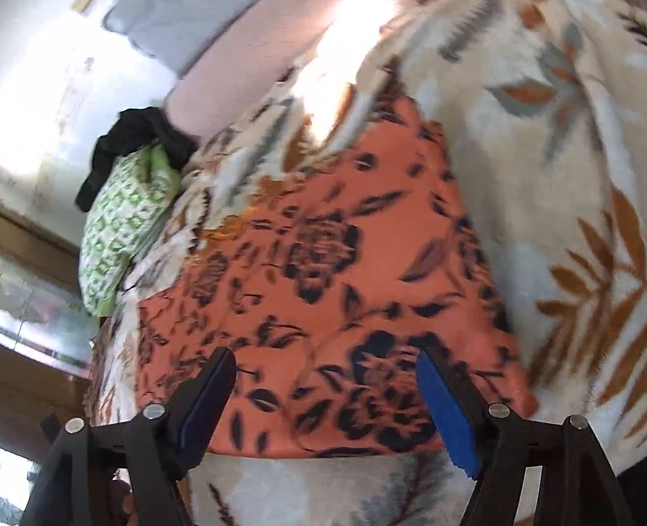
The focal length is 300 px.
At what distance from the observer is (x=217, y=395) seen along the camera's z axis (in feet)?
0.287

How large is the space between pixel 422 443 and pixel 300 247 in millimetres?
171

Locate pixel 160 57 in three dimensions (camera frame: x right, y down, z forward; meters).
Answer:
(-0.438, -0.553, 0.578)

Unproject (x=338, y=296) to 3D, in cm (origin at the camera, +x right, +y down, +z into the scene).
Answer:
(0.9, 2.2, 19.1)

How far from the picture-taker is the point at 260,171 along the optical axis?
43.4 cm

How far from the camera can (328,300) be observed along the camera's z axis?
7.72 inches

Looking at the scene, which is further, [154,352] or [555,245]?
[154,352]

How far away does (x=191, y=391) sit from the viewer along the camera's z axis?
0.258 feet

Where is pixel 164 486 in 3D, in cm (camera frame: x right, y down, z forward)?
(-3.4, 4.7, 4.4)

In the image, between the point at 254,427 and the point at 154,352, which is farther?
the point at 154,352

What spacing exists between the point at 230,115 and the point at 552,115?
0.634 m

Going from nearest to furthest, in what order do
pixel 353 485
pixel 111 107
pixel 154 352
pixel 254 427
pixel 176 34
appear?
pixel 353 485 → pixel 254 427 → pixel 154 352 → pixel 176 34 → pixel 111 107

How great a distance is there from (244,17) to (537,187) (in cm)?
71.7

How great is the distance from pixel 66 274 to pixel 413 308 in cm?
148.1

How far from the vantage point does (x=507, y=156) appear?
17.1 cm

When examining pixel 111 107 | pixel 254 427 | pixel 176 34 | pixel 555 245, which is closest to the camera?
pixel 555 245

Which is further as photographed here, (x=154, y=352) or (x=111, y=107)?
(x=111, y=107)

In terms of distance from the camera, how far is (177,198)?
0.683 m

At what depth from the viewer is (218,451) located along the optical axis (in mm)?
202

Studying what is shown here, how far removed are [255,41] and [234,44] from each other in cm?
5.8

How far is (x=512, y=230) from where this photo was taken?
0.151 m

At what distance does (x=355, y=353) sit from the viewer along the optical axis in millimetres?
163

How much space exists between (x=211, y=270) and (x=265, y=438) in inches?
8.36
